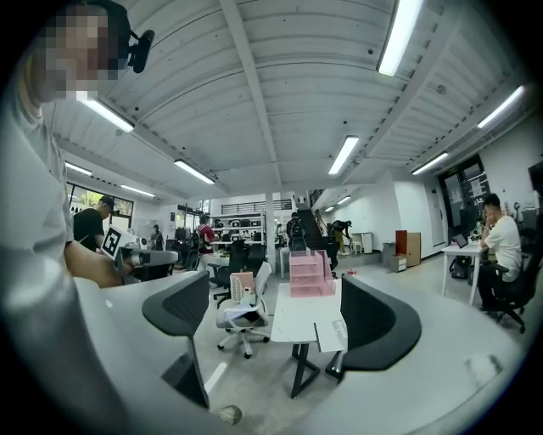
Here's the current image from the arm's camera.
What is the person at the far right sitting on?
A black office chair
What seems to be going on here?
People working in a shared workshop, possibly with robotic equipment
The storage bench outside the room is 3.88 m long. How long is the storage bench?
3.88 m
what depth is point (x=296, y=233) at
about 300 cm
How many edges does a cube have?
Twelve
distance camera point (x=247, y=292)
about 127 cm
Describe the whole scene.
This is a wide fisheye view of a bright workshop or office with a white ribbed ceiling and long strip lights. A white table with a pink object on it stands near the middle, with office chairs close by. Several people are standing or sitting around the room, and shelves line the back.
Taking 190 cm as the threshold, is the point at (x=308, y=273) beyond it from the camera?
no
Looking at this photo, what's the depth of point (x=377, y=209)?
about 361 cm
